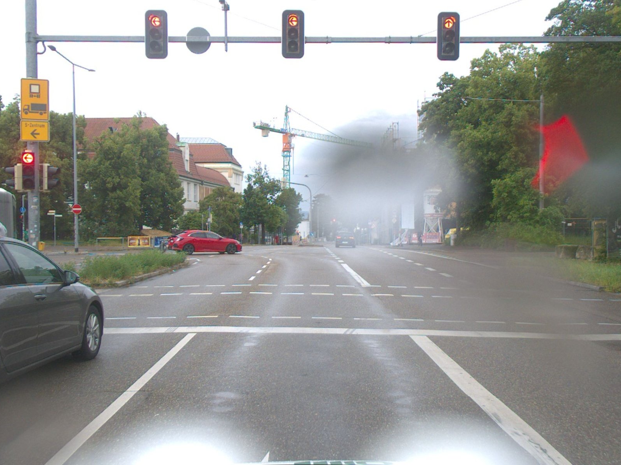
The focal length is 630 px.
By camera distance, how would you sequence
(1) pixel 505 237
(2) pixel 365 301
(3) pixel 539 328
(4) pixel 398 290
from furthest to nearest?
(1) pixel 505 237, (4) pixel 398 290, (2) pixel 365 301, (3) pixel 539 328

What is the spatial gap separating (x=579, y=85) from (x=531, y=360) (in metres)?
19.7

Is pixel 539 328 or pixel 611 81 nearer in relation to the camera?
pixel 539 328

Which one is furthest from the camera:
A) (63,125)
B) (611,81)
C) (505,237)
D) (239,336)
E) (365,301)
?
(63,125)

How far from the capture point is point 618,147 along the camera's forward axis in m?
27.3

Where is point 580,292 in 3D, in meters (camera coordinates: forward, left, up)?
(15.83, -6.81, -1.44)

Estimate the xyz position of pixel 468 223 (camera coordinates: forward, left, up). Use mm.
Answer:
(55587, -14022, 724)

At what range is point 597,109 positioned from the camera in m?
21.5

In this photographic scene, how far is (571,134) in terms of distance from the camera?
74.7 ft

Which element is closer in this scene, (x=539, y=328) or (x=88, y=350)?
(x=88, y=350)

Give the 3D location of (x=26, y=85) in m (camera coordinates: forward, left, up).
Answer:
(14.27, 6.47, 3.21)

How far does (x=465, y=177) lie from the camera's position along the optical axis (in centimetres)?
4985

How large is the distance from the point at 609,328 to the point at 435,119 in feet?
139

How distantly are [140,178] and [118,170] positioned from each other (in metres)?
9.04

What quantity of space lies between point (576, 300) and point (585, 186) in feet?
47.2

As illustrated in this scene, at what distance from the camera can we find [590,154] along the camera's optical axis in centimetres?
2214

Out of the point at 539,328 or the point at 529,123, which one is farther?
the point at 529,123

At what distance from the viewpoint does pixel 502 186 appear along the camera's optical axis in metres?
41.1

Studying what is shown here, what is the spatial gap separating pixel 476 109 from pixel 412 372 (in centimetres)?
4392

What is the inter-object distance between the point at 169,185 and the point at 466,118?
32831 mm

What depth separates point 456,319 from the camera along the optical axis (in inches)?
420

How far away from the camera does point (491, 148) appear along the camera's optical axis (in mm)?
44782

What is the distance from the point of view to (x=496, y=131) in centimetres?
4525
